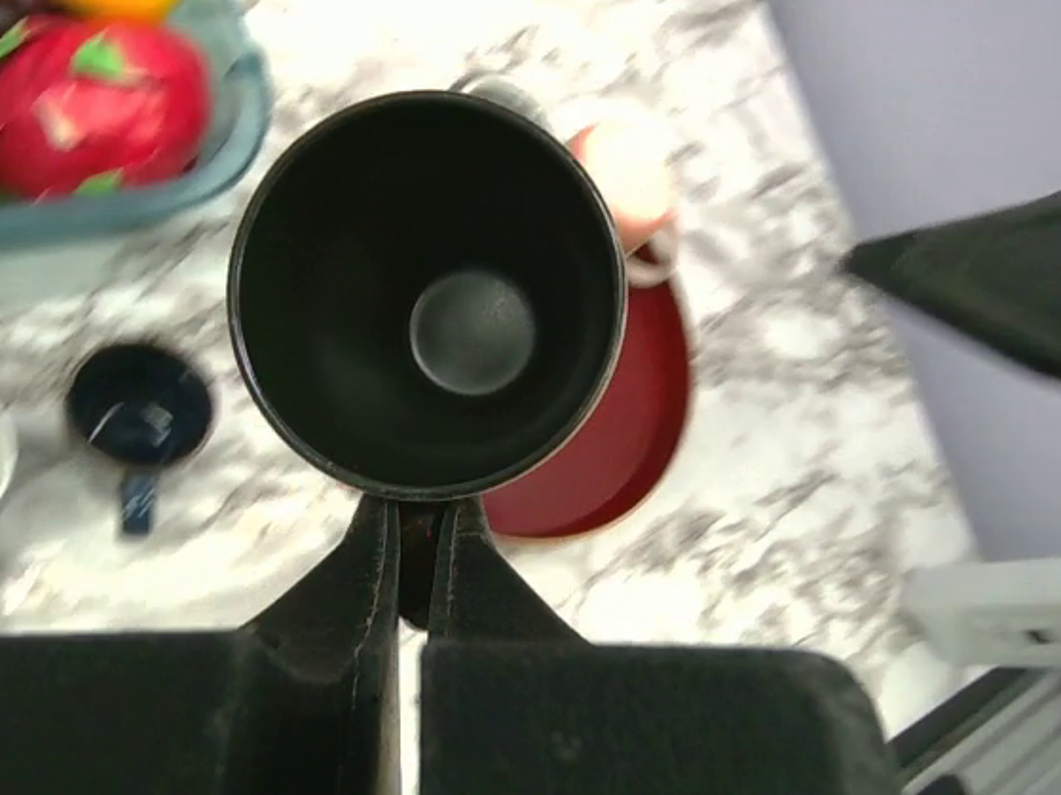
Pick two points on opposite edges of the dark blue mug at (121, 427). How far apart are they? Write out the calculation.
True span ≈ 5.5 cm
Edges: (68, 395), (179, 462)
Span in pixels = √((179 − 68)² + (462 − 395)²) = 130 px
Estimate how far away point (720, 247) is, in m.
0.64
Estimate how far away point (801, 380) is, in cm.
64.2
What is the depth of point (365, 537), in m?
0.11
